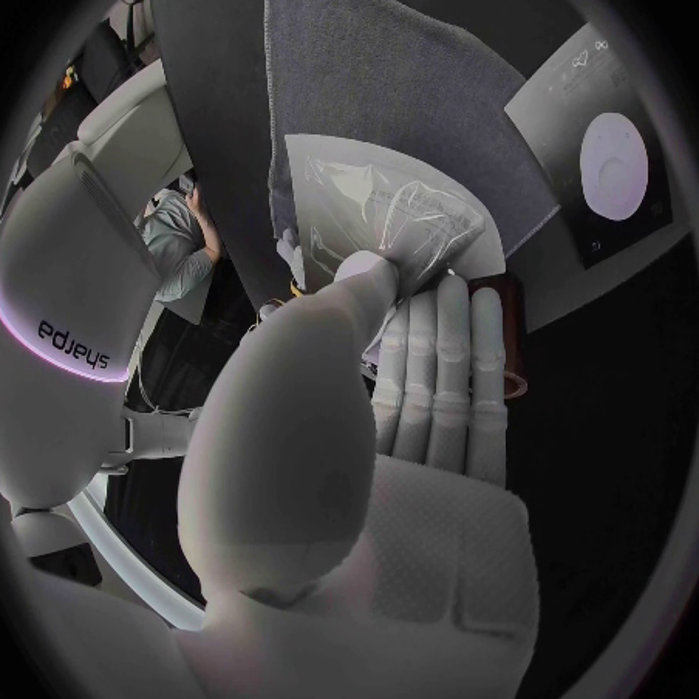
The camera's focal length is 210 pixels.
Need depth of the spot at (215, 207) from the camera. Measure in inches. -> 12.3 in
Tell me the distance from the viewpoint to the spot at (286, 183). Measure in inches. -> 9.2 in
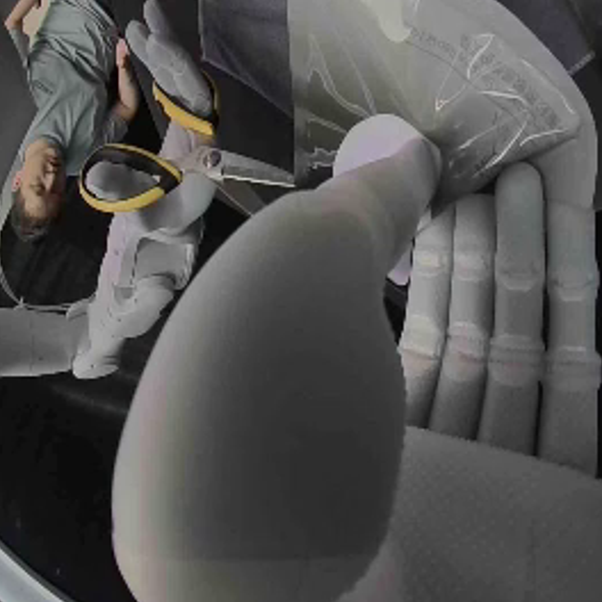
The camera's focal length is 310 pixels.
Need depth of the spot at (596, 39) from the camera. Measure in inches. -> 4.0 in
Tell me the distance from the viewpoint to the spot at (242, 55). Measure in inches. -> 11.5 in
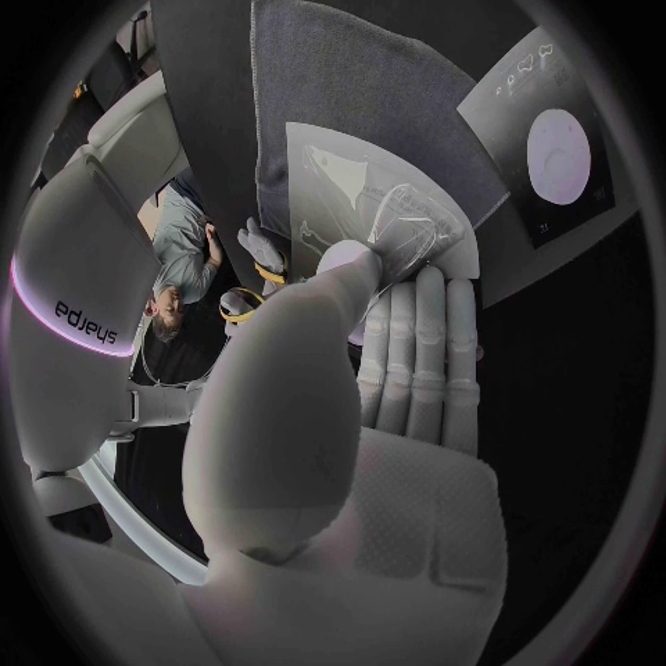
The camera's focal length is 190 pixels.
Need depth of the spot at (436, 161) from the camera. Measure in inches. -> 5.8 in
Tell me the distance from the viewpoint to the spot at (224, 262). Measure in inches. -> 44.0 in
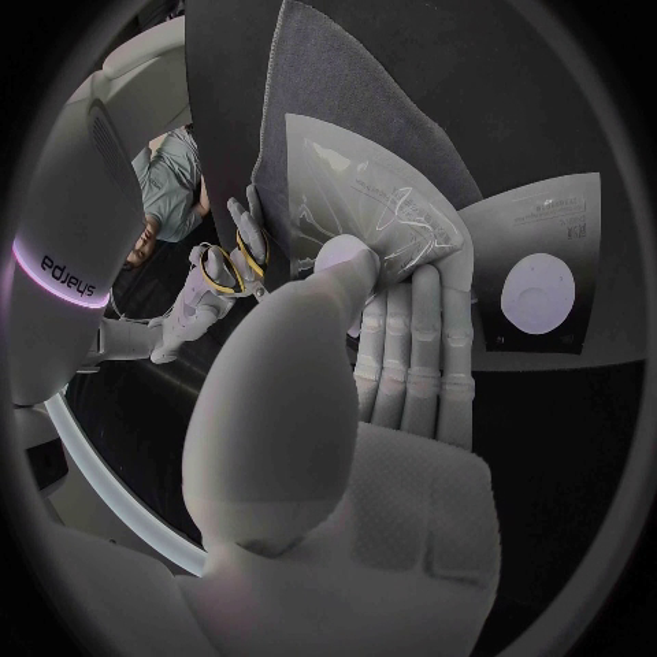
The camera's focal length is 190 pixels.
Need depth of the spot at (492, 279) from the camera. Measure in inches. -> 5.5 in
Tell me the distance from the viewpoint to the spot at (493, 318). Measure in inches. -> 6.4 in
